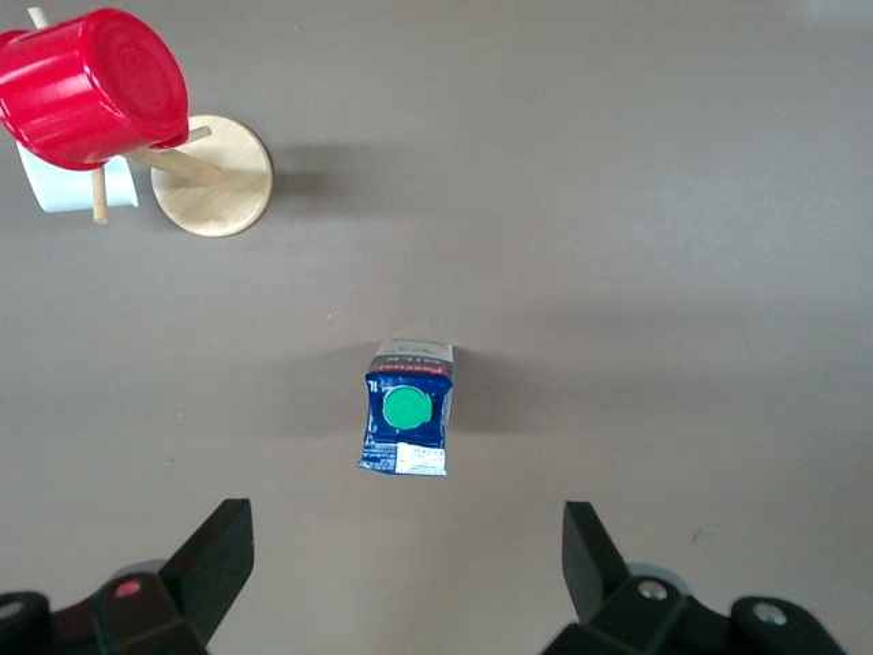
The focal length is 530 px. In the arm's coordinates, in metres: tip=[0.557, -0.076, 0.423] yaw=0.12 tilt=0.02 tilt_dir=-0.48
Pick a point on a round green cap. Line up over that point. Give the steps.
Round green cap: at (407, 408)
Going straight down, the gripper lands at: (422, 383)
Gap right in the picture ≈ -0.012 m
Gap up in the picture ≈ -0.017 m
Picture right, in the arm's axes = (cos(yaw), sin(yaw)) = (cos(0.12), sin(0.12)) = (0.993, 0.120)
Picture up, in the arm's axes = (-sin(yaw), cos(yaw)) = (-0.120, 0.993)
Move = gap right * picture right + gap up * picture up = -0.012 * (0.993, 0.120) + (-0.017) * (-0.120, 0.993) = (-0.010, -0.018) m
Target = tip + move = (0.557, -0.076) + (-0.010, -0.018) = (0.547, -0.094) m
Distance to move = sqrt((-0.010)^2 + (-0.018)^2) = 0.021 m
Lined up before the move (within 0.02 m)? 0.021 >= 0.02, so no
